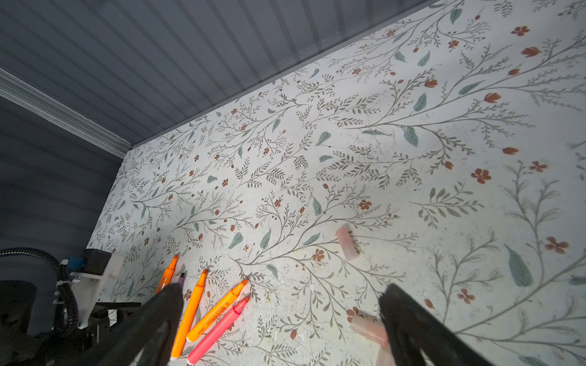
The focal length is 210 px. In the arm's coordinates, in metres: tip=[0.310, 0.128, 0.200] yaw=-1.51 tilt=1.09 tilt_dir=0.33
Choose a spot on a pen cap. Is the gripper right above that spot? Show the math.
Pen cap: at (373, 331)
Going straight down, the gripper lands at: (355, 307)
Offset right in the picture ≈ 0.015 m
Offset up in the picture ≈ -0.021 m
Picture right, in the arm's axes = (cos(yaw), sin(yaw)) = (cos(-1.51), sin(-1.51)) = (0.061, -0.998)
Picture up, in the arm's axes = (-sin(yaw), cos(yaw)) = (0.998, 0.061)
Move = offset right · picture right + offset up · picture up = 0.015 · (0.061, -0.998) + (-0.021) · (0.998, 0.061) = (-0.020, -0.016) m
Goal = tip + move = (0.310, 0.128) + (-0.020, -0.016) = (0.290, 0.112) m
Length of the move = √((-0.020)² + (-0.016)²) = 0.026 m
Lined up (within 0.02 m)? 0.026 ≥ 0.02, so no
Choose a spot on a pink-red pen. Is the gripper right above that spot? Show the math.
Pink-red pen: at (233, 314)
Going straight down, the gripper lands at: (355, 307)
Offset right in the picture ≈ -0.168 m
Offset up in the picture ≈ -0.004 m
Picture right, in the arm's axes = (cos(yaw), sin(yaw)) = (cos(-1.51), sin(-1.51)) = (0.061, -0.998)
Picture up, in the arm's axes = (-sin(yaw), cos(yaw)) = (0.998, 0.061)
Move = offset right · picture right + offset up · picture up = -0.168 · (0.061, -0.998) + (-0.004) · (0.998, 0.061) = (-0.014, 0.167) m
Goal = tip + move = (0.310, 0.128) + (-0.014, 0.167) = (0.296, 0.295) m
Length of the move = √((-0.014)² + 0.167²) = 0.168 m
Lined up (within 0.02 m)? 0.168 ≥ 0.02, so no
